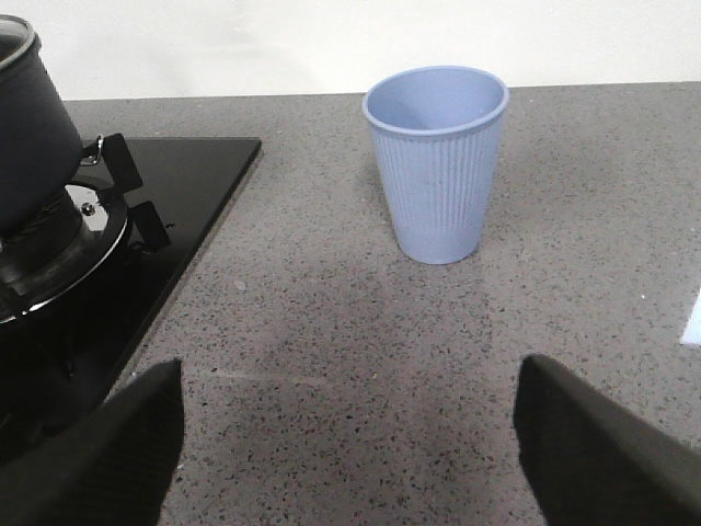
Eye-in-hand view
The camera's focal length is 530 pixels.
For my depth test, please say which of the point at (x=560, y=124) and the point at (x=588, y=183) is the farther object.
the point at (x=560, y=124)
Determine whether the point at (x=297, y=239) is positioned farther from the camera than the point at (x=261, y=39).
nope
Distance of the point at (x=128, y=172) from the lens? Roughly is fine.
17 inches
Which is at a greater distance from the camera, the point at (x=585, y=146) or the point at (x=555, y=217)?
the point at (x=585, y=146)
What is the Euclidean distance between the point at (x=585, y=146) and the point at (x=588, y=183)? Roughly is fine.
2 inches
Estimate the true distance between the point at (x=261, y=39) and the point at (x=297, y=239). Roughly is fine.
11 inches
